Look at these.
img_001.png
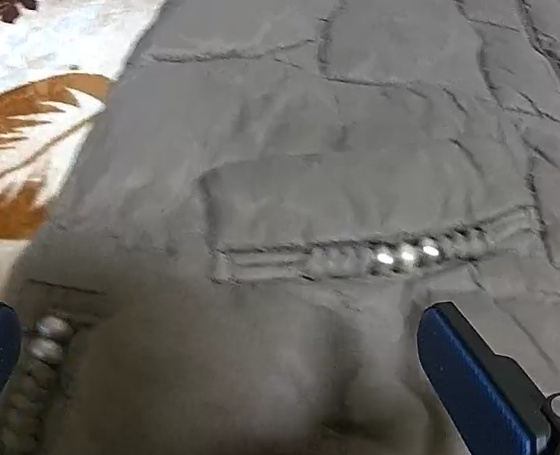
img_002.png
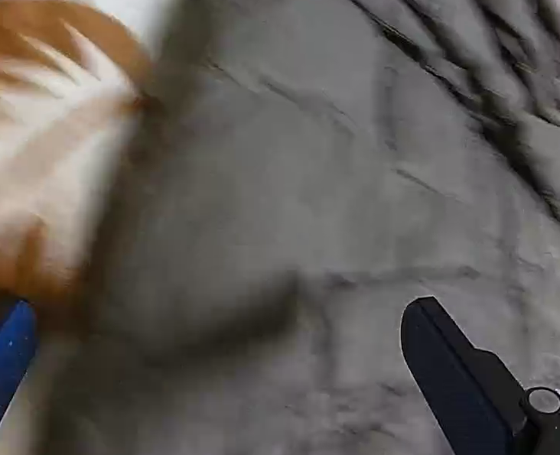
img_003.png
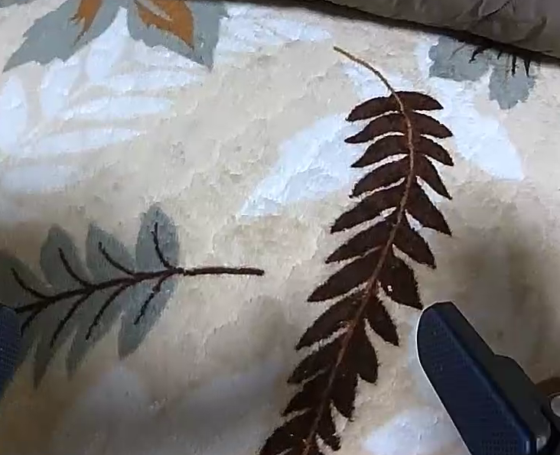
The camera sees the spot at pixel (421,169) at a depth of 221mm.
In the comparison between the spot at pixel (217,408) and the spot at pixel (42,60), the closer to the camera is the spot at pixel (217,408).
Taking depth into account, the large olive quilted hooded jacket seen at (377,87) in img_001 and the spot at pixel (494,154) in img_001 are 66mm apart.
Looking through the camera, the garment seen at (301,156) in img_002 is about 159mm away.
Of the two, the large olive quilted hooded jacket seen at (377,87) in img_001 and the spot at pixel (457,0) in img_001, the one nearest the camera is the large olive quilted hooded jacket seen at (377,87) in img_001.
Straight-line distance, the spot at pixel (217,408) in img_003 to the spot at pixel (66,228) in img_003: 91mm.
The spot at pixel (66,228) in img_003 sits 174mm from the camera.
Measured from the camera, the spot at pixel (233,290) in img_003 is 177mm away.
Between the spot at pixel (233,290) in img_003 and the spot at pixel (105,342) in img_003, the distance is 52mm.
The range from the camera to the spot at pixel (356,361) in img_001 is 156mm.
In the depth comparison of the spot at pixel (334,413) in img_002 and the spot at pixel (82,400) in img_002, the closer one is the spot at pixel (82,400) in img_002.
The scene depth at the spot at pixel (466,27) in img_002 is 268mm.
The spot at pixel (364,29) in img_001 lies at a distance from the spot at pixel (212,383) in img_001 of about 202mm.
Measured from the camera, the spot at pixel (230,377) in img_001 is 147mm away.
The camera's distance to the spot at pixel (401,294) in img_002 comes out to 184mm.
